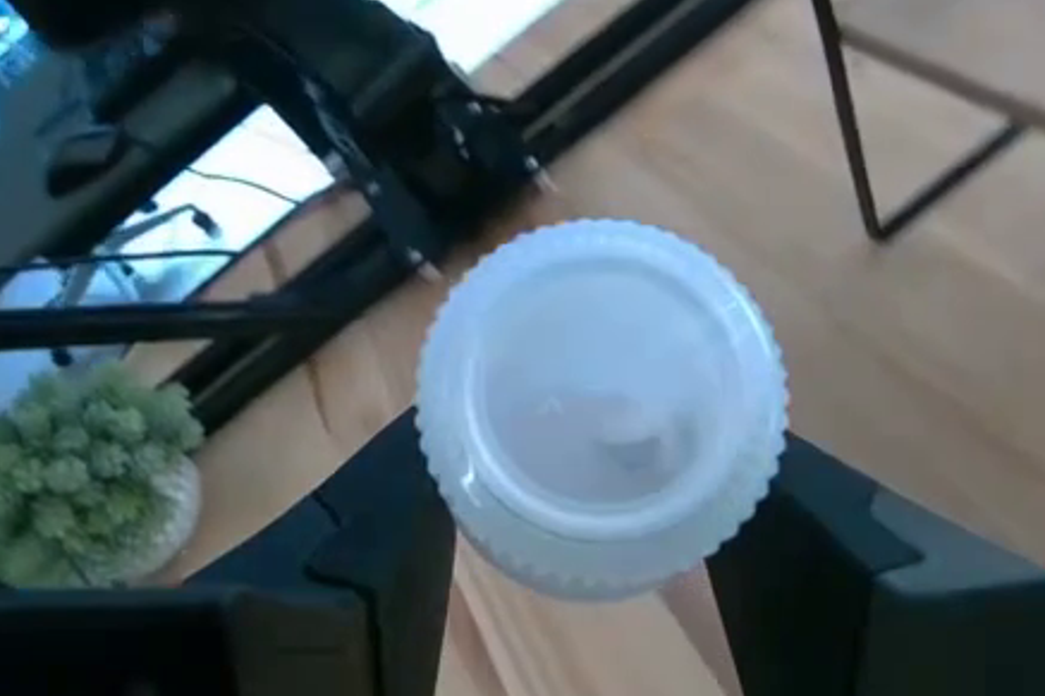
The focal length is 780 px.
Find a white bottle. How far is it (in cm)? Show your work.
Pixel: (606, 403)
Opposite edges: (439, 492), (763, 317)
Span in the image = sqrt((763 - 439)^2 + (492 - 317)^2) = 368 px
Actual span: about 3.5 cm
Distance from the camera = focal length * actual span / span in the image = 780 * 3.5 / 368 = 7.4 cm
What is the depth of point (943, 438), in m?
0.342
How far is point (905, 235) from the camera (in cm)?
40.8
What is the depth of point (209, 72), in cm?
85.5
